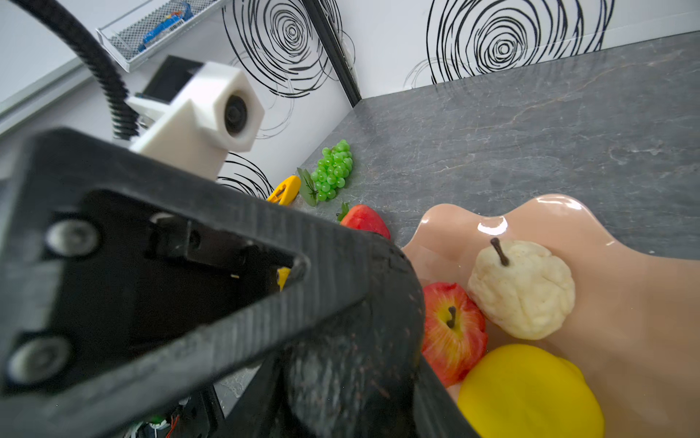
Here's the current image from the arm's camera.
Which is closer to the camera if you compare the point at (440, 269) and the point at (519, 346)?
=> The point at (519, 346).
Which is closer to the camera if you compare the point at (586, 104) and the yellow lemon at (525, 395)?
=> The yellow lemon at (525, 395).
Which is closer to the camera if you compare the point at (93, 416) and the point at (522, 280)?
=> The point at (93, 416).
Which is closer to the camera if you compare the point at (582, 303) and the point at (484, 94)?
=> The point at (582, 303).
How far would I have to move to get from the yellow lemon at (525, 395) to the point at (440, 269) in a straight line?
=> ~0.120 metres.
